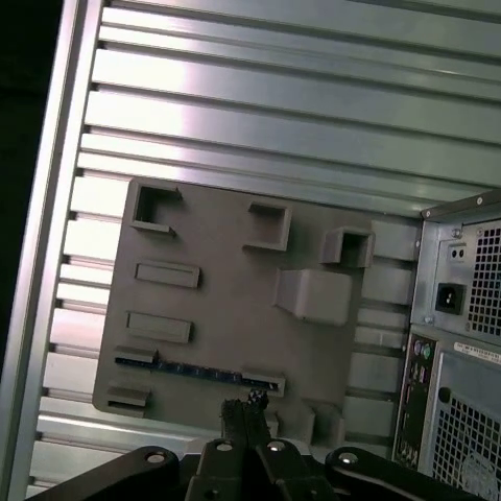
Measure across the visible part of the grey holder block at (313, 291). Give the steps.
Real size ≈ 2.7 cm
Opposite edges: (309, 320), (316, 270)
Apparent size = sqrt((316 - 309)^2 + (320 - 270)^2) = 50 px
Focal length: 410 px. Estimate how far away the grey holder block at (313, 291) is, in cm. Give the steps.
Distance from the camera = focal length * real size / apparent size = 410 * 2.7 / 50 = 22.1 cm
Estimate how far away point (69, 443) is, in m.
0.364
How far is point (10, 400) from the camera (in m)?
0.362
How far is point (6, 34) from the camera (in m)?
1.178
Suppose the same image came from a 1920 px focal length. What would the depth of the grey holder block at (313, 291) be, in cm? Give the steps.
Distance from the camera = focal length * real size / apparent size = 1920 * 2.7 / 50 = 103.7 cm
